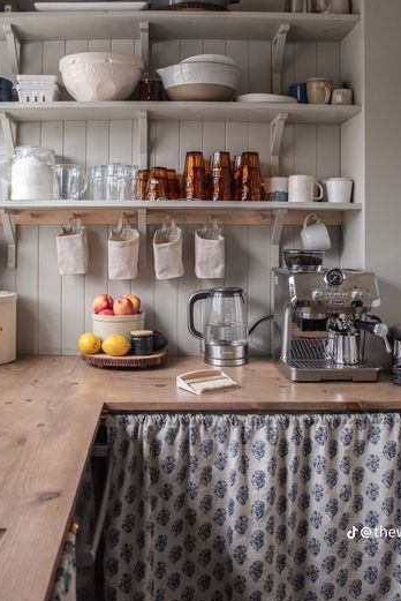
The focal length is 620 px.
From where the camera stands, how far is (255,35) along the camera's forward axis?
95.3 inches

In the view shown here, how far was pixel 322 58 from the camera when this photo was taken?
8.14 ft

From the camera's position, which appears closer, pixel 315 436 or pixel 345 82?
pixel 315 436

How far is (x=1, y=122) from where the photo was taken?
2402mm

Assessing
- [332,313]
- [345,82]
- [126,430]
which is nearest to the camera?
[126,430]

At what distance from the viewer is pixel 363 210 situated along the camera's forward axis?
2189 mm

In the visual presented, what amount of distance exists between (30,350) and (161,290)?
0.58m

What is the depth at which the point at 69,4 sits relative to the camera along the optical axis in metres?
2.25

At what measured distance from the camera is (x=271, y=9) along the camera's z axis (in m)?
2.48

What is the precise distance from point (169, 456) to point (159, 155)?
1.29 metres

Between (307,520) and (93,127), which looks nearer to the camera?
(307,520)

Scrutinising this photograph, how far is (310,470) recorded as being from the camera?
1.68 metres

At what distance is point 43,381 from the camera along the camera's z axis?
1990 mm

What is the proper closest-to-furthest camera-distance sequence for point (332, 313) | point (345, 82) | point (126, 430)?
point (126, 430) < point (332, 313) < point (345, 82)

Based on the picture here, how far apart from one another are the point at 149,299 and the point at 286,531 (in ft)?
3.70

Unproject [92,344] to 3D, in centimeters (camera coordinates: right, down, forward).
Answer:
(-39, 16, 222)

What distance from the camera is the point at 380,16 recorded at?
2176 mm

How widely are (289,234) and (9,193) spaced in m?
1.08

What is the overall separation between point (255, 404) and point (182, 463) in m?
0.26

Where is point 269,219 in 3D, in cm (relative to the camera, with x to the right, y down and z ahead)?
(27, -32, 244)

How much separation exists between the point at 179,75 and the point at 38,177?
0.62 m

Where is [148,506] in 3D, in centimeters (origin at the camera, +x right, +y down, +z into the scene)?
(-14, 55, 162)

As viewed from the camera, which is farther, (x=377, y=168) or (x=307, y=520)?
(x=377, y=168)
